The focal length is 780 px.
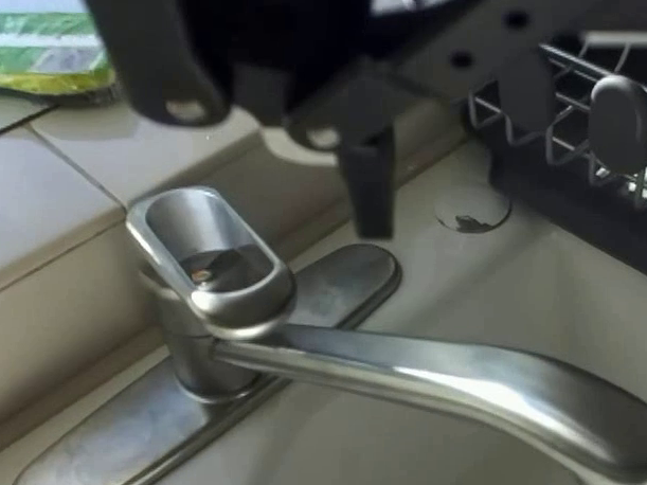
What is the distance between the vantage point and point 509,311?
509 mm

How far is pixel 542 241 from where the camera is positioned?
0.54m

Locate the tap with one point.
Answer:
(212, 255)

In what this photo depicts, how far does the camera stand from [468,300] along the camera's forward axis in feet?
1.70

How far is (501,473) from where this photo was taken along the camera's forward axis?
0.42 meters

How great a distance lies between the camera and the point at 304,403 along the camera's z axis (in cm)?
45.7

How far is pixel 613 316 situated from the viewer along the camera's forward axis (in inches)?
19.37

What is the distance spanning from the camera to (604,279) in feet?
1.68
